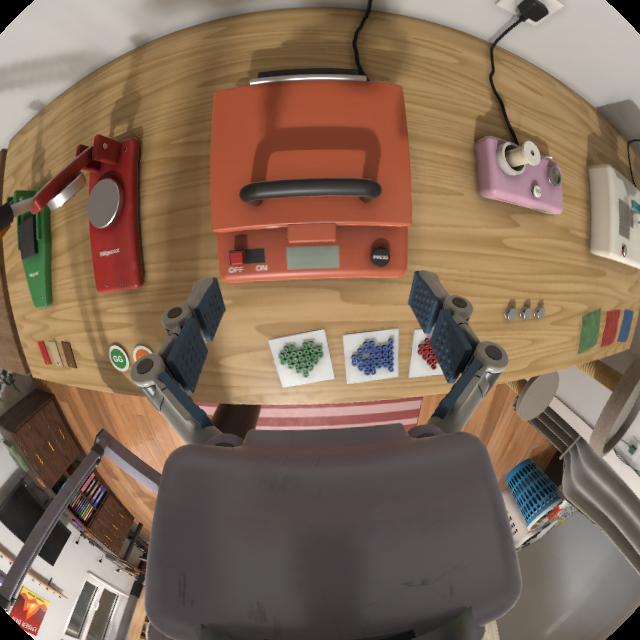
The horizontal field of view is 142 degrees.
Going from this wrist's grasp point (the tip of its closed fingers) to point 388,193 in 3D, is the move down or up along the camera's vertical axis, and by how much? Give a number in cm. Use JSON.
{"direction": "up", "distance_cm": 9.9}

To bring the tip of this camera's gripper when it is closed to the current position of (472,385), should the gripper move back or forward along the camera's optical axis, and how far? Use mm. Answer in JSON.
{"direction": "back", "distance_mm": 65}

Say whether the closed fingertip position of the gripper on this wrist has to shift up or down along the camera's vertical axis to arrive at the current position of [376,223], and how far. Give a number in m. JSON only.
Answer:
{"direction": "up", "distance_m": 0.071}

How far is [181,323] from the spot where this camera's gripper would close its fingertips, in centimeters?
7.2

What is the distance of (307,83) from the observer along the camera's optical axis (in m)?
0.17

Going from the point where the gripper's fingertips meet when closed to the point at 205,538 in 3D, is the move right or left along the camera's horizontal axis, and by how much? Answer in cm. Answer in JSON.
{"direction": "left", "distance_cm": 1.9}

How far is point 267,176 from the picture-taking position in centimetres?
20.5

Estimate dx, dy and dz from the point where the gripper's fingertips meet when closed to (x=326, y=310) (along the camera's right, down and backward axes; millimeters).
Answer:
(10, 4, -204)

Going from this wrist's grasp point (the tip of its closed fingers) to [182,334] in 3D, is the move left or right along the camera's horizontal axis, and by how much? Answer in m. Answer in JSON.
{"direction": "left", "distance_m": 0.055}

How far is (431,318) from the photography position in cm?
11.8

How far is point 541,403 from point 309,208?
1295 mm

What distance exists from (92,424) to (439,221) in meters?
2.49

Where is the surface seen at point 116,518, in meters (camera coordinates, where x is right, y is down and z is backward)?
(-2.220, 2.166, -1.582)

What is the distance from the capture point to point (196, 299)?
113 mm

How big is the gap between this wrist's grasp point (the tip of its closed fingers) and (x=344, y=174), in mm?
134

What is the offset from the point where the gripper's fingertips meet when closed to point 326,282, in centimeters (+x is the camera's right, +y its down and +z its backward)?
(1.0, -3.1, -19.2)

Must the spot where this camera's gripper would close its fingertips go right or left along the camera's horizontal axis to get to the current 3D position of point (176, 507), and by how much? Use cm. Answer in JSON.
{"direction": "left", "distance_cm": 2.6}

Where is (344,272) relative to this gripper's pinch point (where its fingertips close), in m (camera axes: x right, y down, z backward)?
(0.029, -0.035, -0.140)

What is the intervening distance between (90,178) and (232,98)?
0.28 meters

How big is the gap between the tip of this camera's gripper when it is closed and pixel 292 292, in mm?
199
